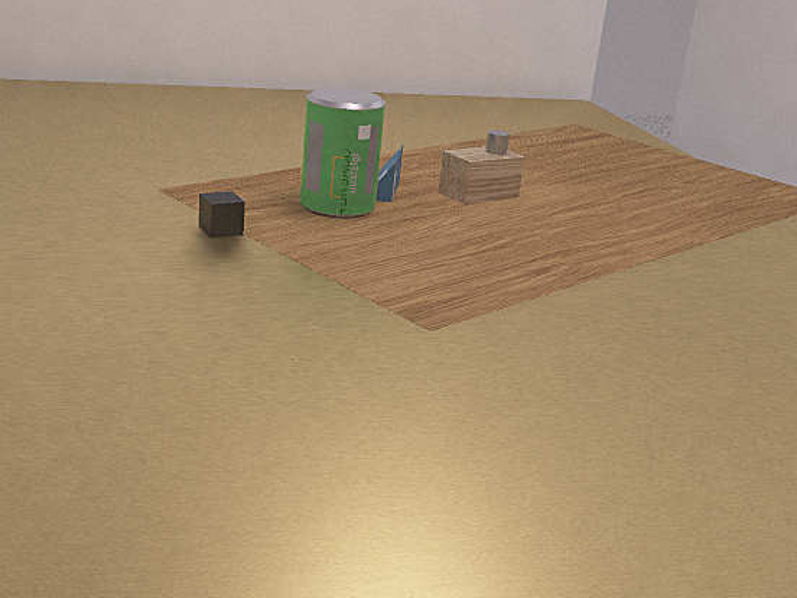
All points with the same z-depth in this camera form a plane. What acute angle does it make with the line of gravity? 23 deg
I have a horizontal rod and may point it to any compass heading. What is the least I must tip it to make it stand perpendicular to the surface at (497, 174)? 0 deg
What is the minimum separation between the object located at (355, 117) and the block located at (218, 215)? 8.2 centimetres
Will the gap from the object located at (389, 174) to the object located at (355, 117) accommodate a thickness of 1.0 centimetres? No
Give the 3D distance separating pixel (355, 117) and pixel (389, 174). 10.3 centimetres
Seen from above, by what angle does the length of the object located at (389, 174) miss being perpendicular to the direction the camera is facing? 84 deg
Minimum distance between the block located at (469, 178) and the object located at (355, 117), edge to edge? 9.3 centimetres
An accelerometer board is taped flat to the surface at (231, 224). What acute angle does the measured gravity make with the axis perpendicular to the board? 90 deg
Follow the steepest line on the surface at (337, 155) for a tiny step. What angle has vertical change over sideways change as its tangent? 90 deg
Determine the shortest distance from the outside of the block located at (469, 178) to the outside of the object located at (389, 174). 4.3 centimetres
